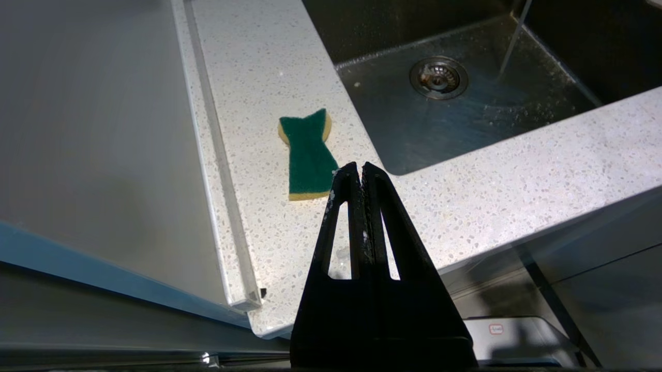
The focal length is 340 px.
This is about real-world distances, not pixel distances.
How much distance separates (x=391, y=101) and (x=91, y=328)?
618mm

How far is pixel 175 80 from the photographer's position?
1.072ft

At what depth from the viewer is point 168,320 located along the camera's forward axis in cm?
21.9

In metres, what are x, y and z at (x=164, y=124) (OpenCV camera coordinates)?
(-0.130, -0.051, 0.260)

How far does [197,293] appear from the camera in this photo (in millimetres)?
212

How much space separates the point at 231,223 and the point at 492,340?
0.748m

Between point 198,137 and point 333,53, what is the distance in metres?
0.434

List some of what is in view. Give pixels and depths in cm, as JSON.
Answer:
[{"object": "green-and-yellow sponge", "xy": [307, 155], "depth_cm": 34.4}, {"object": "speckled counter", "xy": [516, 181], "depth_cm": 34.0}]

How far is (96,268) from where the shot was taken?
0.138 meters

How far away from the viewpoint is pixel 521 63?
0.695 metres

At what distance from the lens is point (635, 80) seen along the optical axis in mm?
566

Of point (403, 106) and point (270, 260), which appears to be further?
point (403, 106)

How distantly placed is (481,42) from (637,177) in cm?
50.0

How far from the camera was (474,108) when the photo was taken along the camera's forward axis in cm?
65.0

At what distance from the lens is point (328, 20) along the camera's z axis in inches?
24.43

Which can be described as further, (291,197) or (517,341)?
(517,341)

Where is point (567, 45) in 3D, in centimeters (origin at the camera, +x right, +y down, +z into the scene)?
(46.8, -28.7, 66.2)

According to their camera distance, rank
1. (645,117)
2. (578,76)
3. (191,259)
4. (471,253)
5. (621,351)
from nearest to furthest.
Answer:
(191,259), (471,253), (645,117), (578,76), (621,351)
